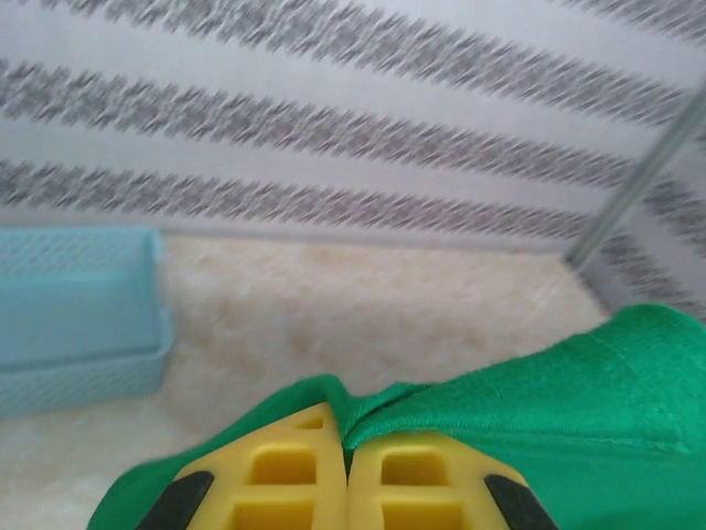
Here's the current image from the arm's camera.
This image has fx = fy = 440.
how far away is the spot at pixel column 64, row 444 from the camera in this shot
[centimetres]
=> 43.3 cm
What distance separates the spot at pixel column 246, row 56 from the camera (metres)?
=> 0.541 m
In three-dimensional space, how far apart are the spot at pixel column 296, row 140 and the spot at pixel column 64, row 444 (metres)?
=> 0.467 m
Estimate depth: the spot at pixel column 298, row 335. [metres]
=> 0.611 m
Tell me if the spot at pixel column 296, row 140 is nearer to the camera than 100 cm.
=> yep
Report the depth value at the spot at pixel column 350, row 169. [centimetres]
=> 69.2 cm
